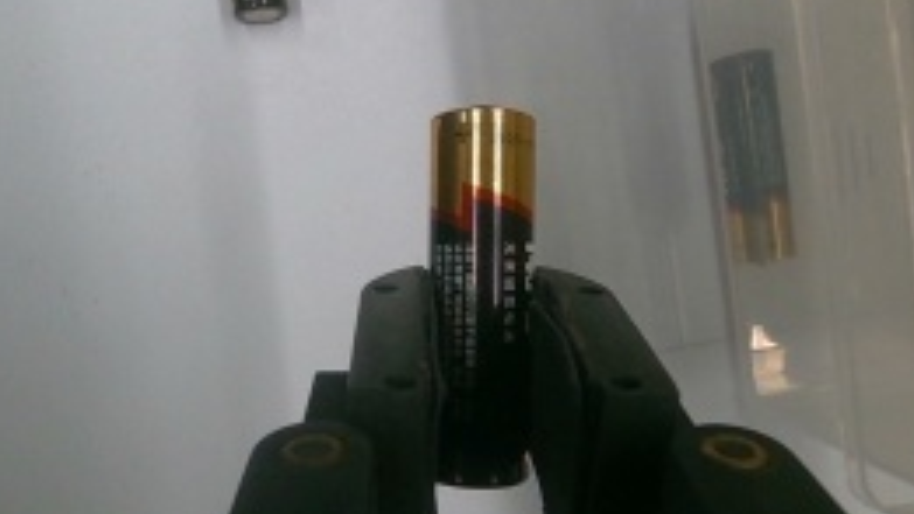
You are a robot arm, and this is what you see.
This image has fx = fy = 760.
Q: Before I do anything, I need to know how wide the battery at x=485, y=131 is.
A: 1.2 centimetres.
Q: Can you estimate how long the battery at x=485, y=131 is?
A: 4.9 centimetres.
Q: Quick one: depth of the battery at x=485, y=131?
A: 9.8 centimetres.
